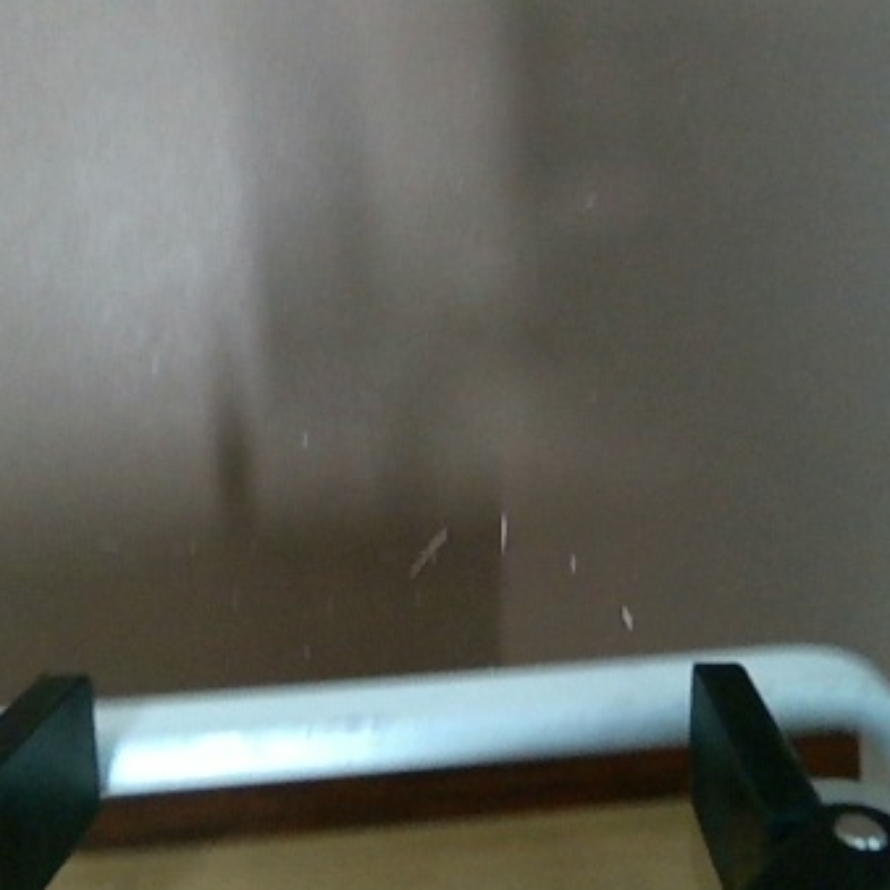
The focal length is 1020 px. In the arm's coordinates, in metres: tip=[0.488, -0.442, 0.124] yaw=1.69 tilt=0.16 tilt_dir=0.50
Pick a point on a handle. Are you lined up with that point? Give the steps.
Handle: pixel (476, 710)
Going straight down, the gripper lands at: (393, 705)
Offset right in the image ≈ 0.013 m
Offset up in the image ≈ -0.001 m
Image right, in the arm's axes = (cos(yaw), sin(yaw)) = (cos(1.69), sin(1.69)) = (-0.119, 0.993)
Image up, in the arm's axes = (-sin(yaw), cos(yaw)) = (-0.993, -0.119)
Move = offset right × image right + offset up × image up = 0.013 × (-0.119, 0.993) + (-0.001) × (-0.993, -0.119) = (-0.001, 0.013) m
Target = tip + move = (0.488, -0.442) + (-0.001, 0.013) = (0.487, -0.429) m
Length of the move = √((-0.001)² + 0.013²) = 0.013 m
Lined up (within 0.02 m)? 0.013 < 0.02, so yes
